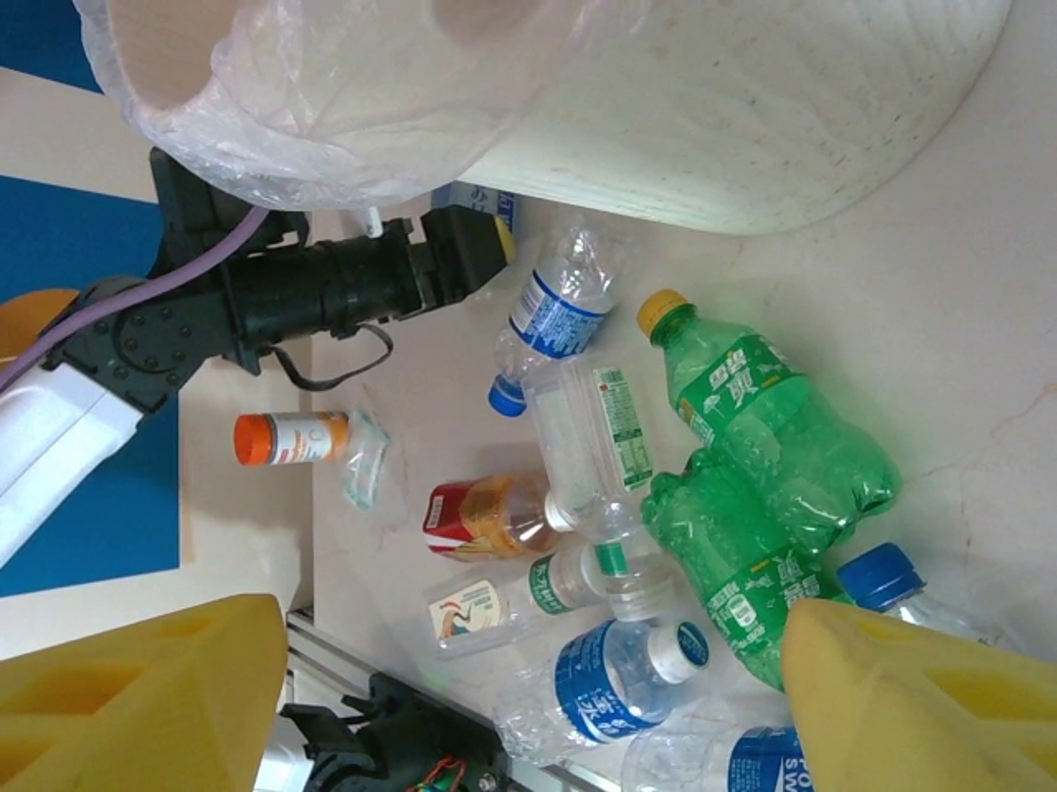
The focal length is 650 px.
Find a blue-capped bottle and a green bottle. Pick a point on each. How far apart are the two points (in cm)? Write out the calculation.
Blue-capped bottle: pixel (570, 292), depth ≈ 40.3 cm
Green bottle: pixel (820, 474), depth ≈ 28.7 cm
Difference across the image ≈ 14.3 cm
Depth difference = 40.3 - 28.7 = 11.6 cm
Total distance = sqrt(difference across the image^2 + depth difference^2) = sqrt(14.3^2 + 11.6^2) = 18.4 cm
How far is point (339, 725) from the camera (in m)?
0.530
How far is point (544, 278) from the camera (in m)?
0.410
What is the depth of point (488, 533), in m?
0.448
